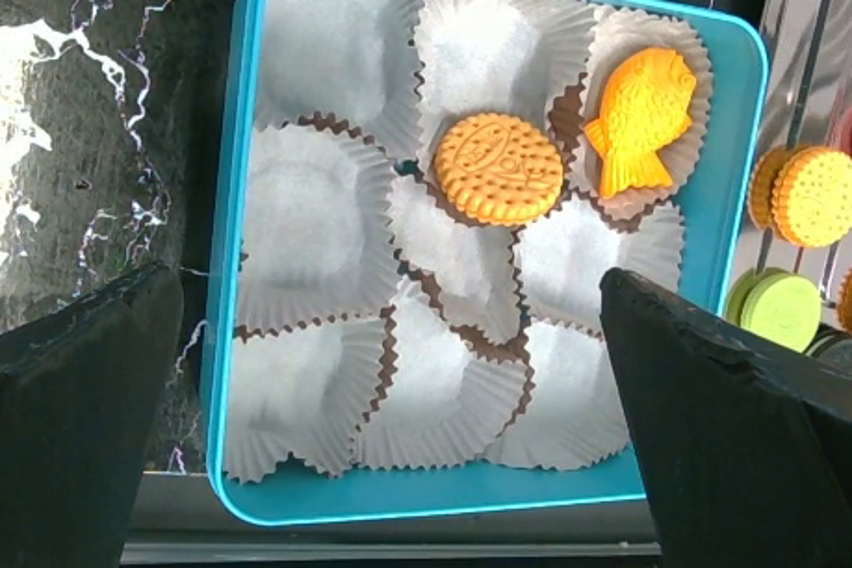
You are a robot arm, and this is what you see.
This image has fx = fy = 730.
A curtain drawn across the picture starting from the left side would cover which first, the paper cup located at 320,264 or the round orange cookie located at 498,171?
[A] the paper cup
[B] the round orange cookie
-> A
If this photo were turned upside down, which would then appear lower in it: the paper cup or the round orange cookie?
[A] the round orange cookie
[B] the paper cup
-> A
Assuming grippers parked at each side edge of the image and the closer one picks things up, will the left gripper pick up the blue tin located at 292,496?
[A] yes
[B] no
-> A
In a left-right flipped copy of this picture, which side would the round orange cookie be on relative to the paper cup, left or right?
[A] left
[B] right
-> A
